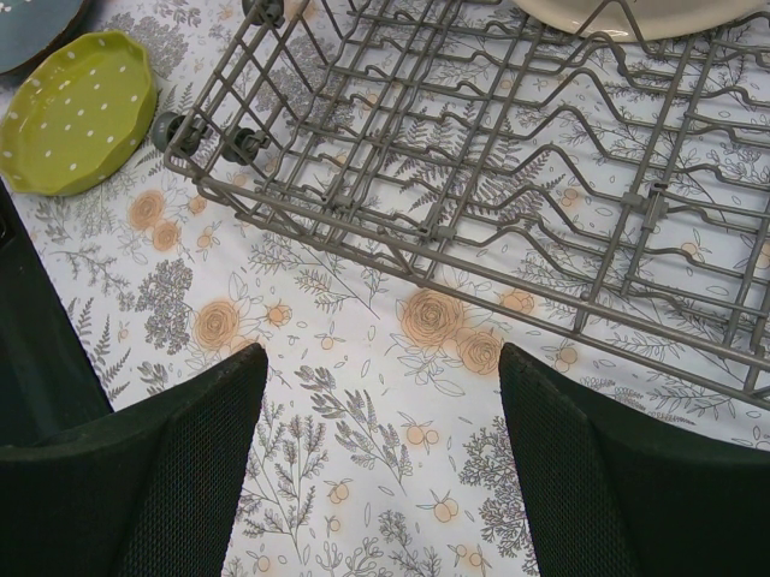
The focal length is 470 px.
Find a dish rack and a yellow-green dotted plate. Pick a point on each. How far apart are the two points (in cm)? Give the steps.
Dish rack: at (437, 143), depth ≈ 35.8 cm
Yellow-green dotted plate: at (78, 117), depth ≈ 48.8 cm
Offset across the image ≈ 36.7 cm
Depth offset = 48.8 − 35.8 = 13.0 cm
Distance = √(offset across the image² + depth offset²) = √(36.7² + 13.0²) = 38.9 cm
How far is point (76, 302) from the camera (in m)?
0.42
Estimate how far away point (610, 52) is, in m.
0.34
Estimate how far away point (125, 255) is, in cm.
42.1
